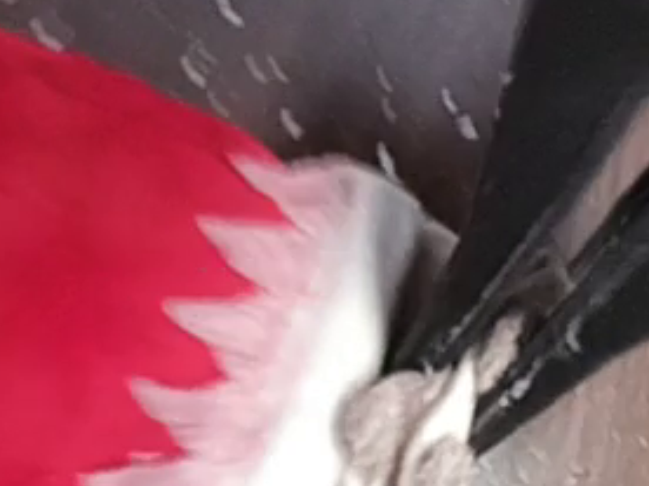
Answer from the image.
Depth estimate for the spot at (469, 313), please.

11.3 centimeters.

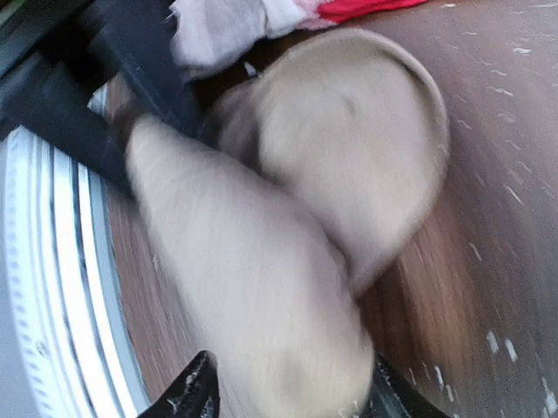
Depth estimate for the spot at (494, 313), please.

8.9 centimeters.

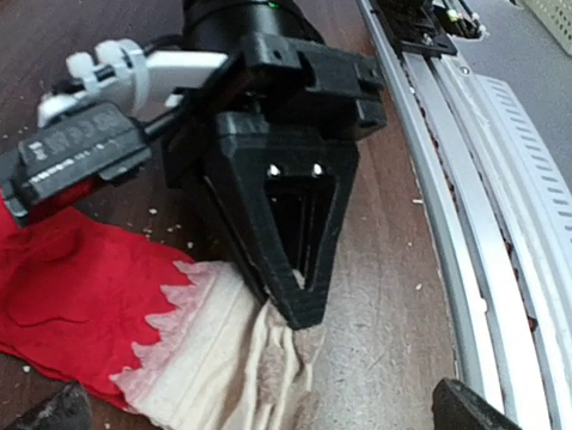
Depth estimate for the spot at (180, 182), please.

17.6 centimeters.

